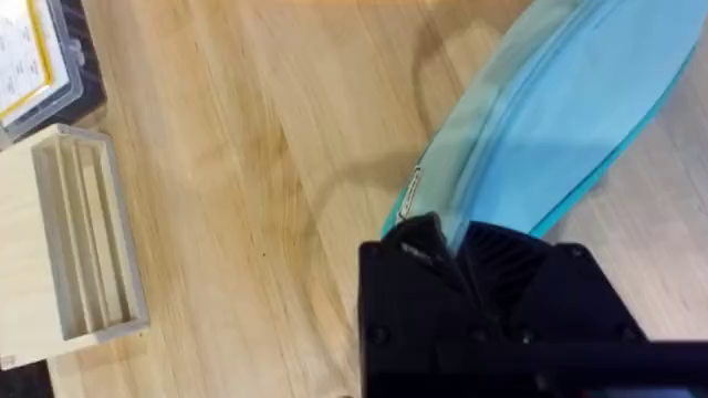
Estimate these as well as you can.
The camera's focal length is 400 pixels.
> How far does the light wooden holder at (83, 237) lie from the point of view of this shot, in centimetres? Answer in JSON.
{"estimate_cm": 34.0}
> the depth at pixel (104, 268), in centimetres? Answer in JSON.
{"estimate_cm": 33.9}
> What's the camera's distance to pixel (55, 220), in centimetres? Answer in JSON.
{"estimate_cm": 33.9}
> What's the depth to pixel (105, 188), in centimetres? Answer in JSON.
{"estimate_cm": 36.4}
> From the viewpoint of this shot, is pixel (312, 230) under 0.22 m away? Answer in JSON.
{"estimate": false}
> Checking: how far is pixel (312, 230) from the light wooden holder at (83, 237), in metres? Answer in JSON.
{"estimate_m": 0.198}
